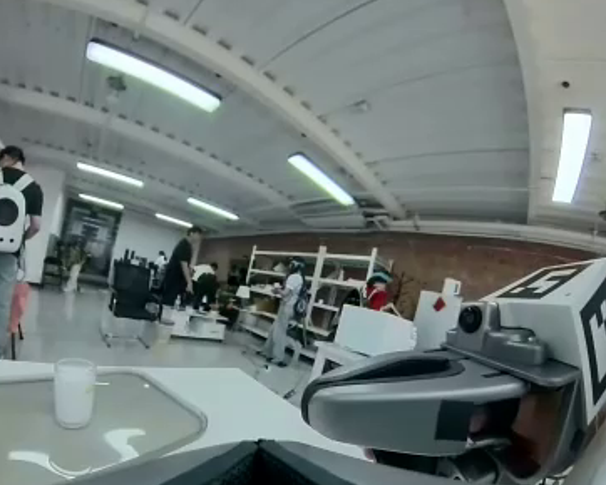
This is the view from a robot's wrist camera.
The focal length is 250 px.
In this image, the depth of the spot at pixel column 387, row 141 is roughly 2.94 metres.
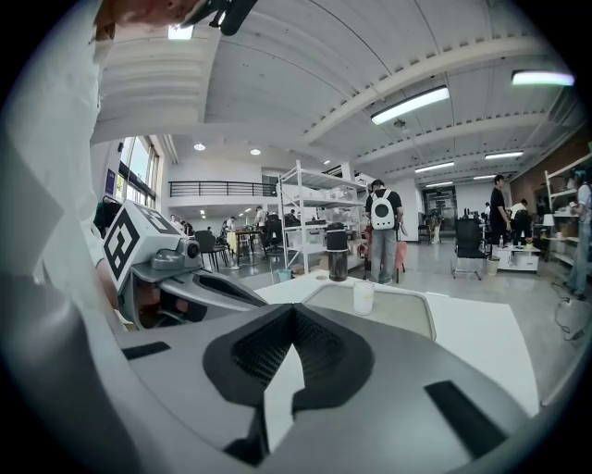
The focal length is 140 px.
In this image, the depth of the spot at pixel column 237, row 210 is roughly 8.09 metres.
